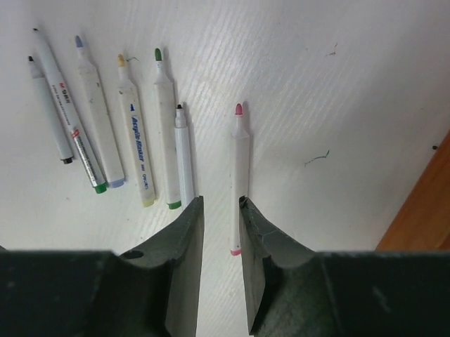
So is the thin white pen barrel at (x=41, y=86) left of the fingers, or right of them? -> I'm going with left.
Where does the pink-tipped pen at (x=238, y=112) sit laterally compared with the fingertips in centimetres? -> Looks like 1.0 centimetres to the right.
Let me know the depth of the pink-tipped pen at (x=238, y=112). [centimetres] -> Estimated at 16.4 centimetres.
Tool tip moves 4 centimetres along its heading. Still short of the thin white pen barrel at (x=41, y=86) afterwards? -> yes
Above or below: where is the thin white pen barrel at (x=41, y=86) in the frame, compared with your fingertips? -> In the frame, the thin white pen barrel at (x=41, y=86) is above the fingertips.
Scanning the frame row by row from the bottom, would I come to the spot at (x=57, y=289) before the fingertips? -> Yes.
